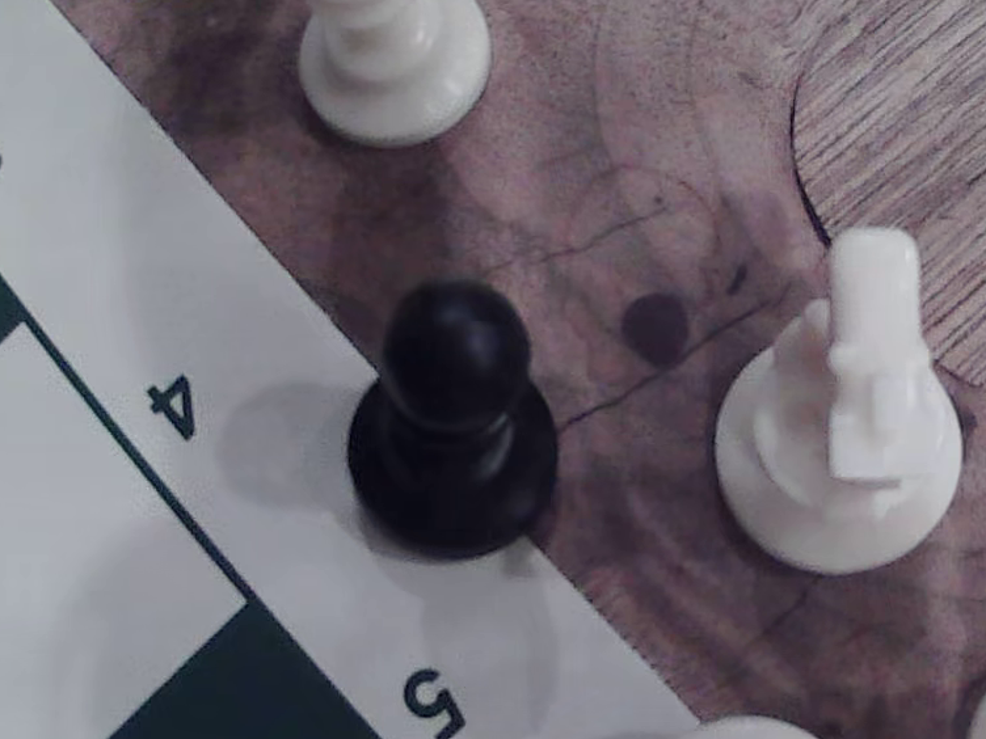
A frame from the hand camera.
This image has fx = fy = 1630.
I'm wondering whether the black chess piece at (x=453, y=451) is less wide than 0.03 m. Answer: Yes
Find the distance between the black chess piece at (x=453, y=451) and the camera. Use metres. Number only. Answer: 0.131
